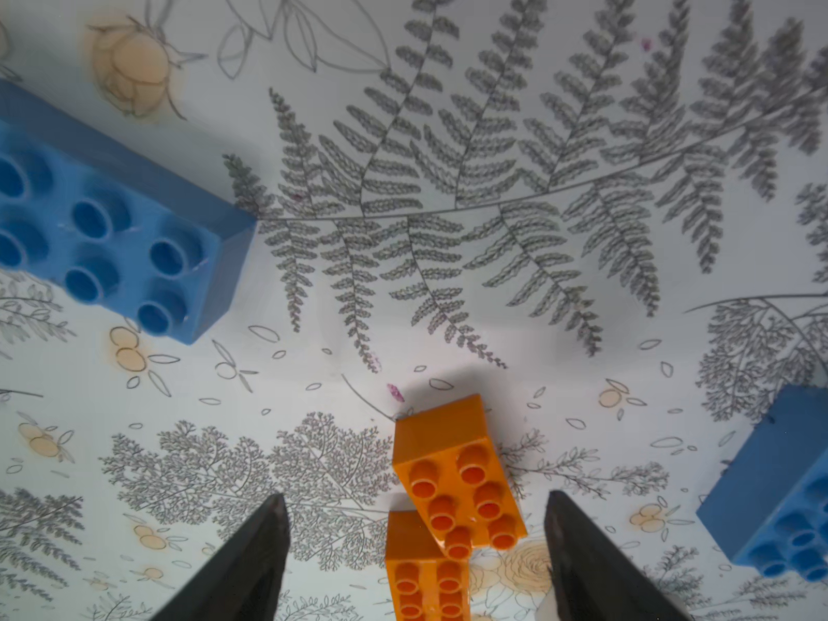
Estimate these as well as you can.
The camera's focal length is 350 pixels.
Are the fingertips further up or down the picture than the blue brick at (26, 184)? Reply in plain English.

The fingertips are further down in the picture.

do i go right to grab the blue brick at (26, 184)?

No.

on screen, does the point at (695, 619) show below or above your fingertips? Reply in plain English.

In the camera image, the point at (695, 619) is below the fingertips.

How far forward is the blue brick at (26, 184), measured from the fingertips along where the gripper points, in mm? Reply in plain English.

To be level with the blue brick at (26, 184), the gripper must still advance 9 mm.

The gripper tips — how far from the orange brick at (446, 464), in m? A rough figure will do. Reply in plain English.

Straight-line range from the fingertips to the orange brick at (446, 464): 0.02 m.

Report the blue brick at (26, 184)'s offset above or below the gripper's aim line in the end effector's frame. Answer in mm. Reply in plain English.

For the arm to point straight at the blue brick at (26, 184), its up/down shift in gripper coordinates is 78 mm up.

